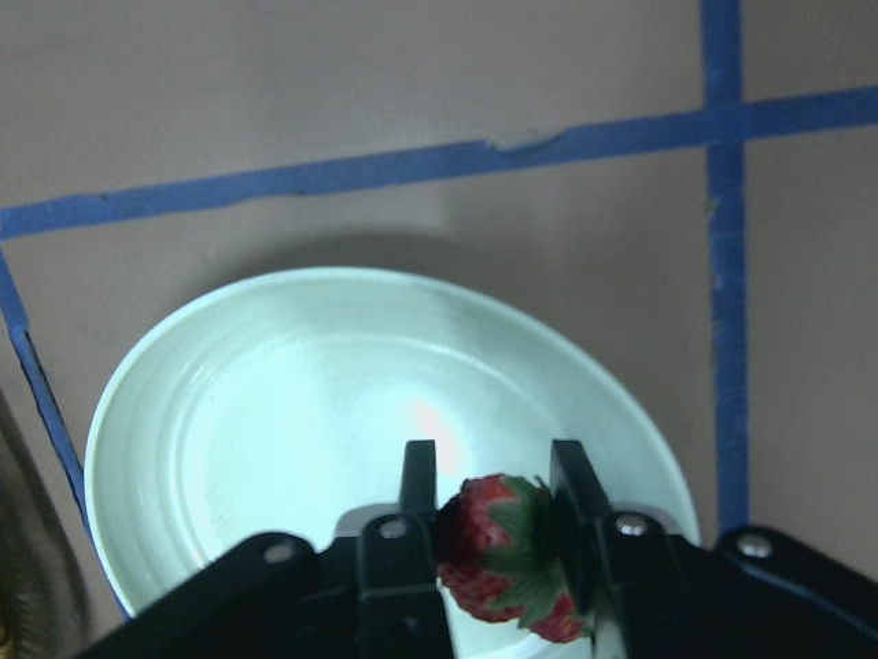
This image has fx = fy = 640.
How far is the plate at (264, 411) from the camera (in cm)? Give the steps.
Real size ≈ 16.9 cm
Edges: (86, 458), (624, 388)
Size in pixels = sqrt((624 - 86)^2 + (458 - 388)^2) = 543 px
Depth = focal length * real size / size in pixels = 640 * 16.9 / 543 = 19.9 cm
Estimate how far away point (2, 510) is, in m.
0.258
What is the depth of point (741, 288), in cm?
18.3
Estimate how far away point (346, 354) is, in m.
0.199
